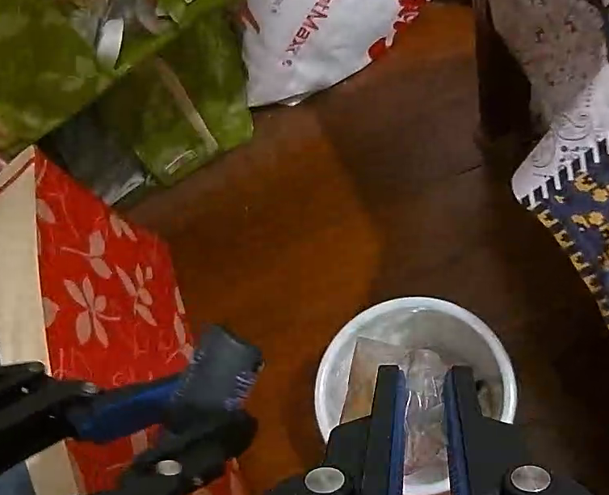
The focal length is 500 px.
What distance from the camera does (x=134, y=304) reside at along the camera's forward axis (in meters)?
0.621

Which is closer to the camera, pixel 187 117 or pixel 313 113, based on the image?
pixel 187 117

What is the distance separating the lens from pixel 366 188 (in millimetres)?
752

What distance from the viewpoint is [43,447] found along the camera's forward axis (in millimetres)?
153

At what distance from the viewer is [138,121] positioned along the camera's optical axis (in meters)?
0.731

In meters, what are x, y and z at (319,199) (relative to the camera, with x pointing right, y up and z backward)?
(0.022, 0.074, -0.771)

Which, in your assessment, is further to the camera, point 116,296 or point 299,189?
point 299,189

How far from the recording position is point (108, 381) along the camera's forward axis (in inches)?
19.36

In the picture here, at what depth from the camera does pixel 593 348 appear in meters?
0.551

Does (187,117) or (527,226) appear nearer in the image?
(527,226)

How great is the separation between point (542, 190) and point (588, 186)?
2.9cm

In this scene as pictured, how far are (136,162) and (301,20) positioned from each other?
368 millimetres

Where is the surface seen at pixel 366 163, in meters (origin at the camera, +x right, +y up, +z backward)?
(0.094, 0.130, -0.767)

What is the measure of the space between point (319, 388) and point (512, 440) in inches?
15.61

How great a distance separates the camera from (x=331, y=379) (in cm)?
47.5

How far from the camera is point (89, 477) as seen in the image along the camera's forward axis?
38.2cm

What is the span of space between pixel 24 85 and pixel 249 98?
0.423 meters

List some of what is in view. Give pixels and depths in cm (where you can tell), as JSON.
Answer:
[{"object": "white bag", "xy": [321, 21], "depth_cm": 74.7}, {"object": "white cup", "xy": [495, 365], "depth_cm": 42.0}, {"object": "clear wrapper", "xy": [426, 385]}]
